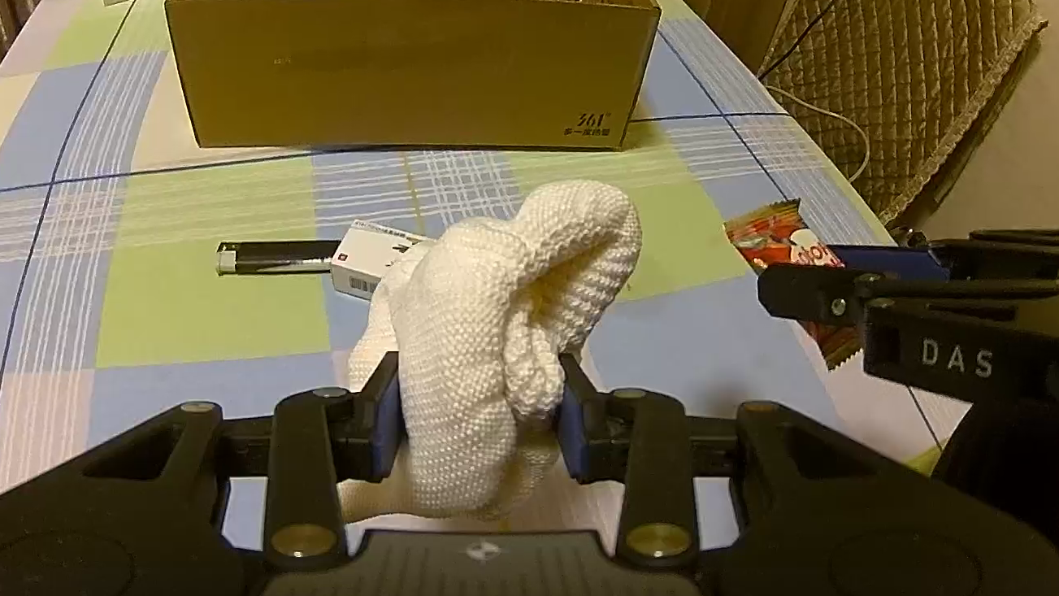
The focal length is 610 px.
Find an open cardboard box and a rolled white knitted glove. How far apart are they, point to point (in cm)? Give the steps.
Open cardboard box: at (410, 69), depth ≈ 39.7 cm
Rolled white knitted glove: at (499, 337), depth ≈ 12.3 cm
Offset across the image ≈ 13.6 cm
Depth offset = 39.7 − 12.3 = 27.4 cm
Distance = √(offset across the image² + depth offset²) = √(13.6² + 27.4²) = 30.6 cm
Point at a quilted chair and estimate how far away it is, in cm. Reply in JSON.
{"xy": [897, 53], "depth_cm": 75.4}
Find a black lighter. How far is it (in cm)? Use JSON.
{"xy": [271, 260], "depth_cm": 35.8}
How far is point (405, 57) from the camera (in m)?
0.389
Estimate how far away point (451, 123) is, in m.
0.437
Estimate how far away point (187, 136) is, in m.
0.438
